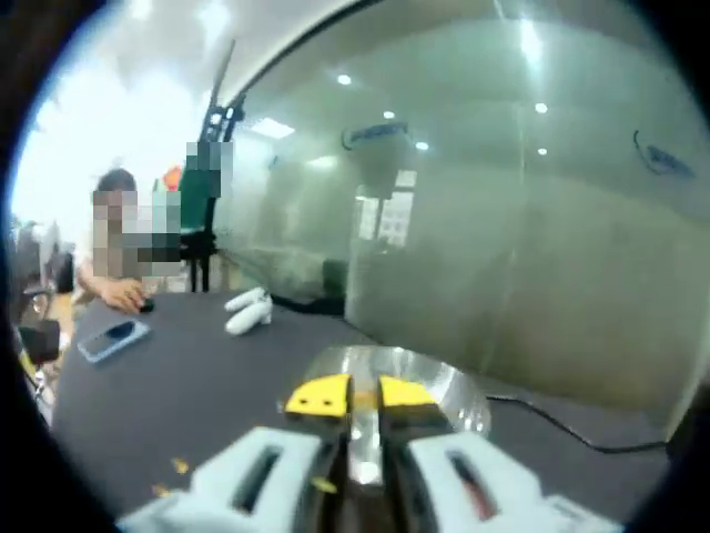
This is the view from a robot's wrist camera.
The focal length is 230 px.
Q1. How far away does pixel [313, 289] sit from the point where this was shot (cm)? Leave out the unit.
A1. 77.7

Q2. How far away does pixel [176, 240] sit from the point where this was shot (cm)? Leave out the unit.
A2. 60.1

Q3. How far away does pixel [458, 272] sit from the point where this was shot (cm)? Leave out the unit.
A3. 46.2

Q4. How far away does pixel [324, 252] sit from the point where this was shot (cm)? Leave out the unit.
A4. 74.0

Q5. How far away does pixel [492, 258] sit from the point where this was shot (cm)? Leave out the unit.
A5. 41.3

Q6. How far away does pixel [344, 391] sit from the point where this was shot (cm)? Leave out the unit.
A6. 8.7

